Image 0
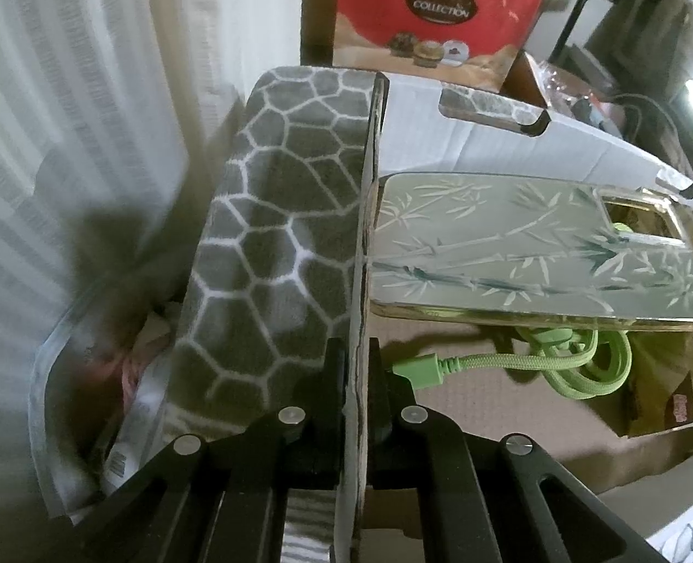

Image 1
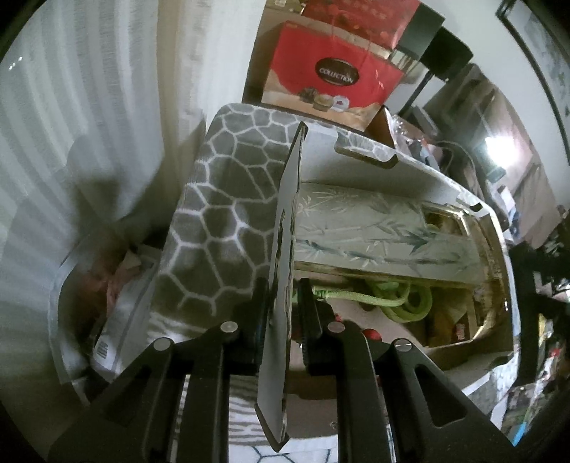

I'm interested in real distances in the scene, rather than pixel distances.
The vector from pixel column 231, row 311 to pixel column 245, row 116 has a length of 19.4 centimetres.
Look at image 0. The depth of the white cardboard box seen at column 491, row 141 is 13.4 centimetres.
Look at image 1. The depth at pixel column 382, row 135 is 58.4 centimetres.
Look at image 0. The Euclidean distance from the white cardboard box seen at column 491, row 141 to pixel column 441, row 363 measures 10.1 centimetres.
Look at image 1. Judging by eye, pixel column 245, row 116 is 21.3 centimetres from the camera.
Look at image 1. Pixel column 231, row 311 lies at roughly 13.2 centimetres from the camera.
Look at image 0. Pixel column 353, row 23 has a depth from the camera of 41.8 centimetres.
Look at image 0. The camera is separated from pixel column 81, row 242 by 25.5 centimetres.
